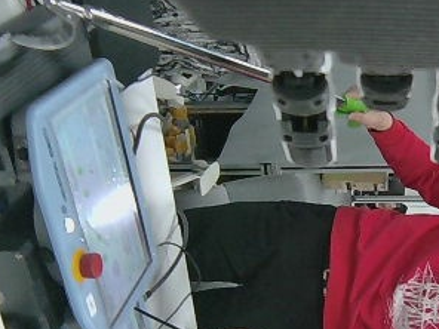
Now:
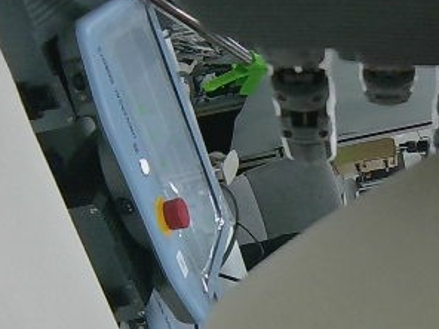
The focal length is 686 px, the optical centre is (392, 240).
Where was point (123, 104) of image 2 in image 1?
[61, 172]
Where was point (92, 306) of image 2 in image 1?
out of view
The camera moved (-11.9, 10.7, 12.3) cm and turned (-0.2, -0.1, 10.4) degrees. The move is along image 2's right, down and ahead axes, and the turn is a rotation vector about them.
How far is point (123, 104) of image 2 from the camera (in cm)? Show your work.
Match in image 1: (61, 172)
Lens distortion: small
Without the rotation = (61, 172) rotated by (0.2, 0.1, -10.4) degrees = (55, 230)
Shift in y = 230 - 104 = 126 px
Pixels from centre = 230 - 240 = -10 px
Depth = (focal length × move down - pixels from centre × move ahead) / shift = (686 × 10.7 - (-10) × 12.3) / 126 = (7340.2 - (-123)) / 126 = 7463.2 / 126 = 59.2 cm
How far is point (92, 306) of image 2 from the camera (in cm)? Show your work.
Match in image 1: out of view, so can't triangulate
Estimated depth ≈ 48.8 cm
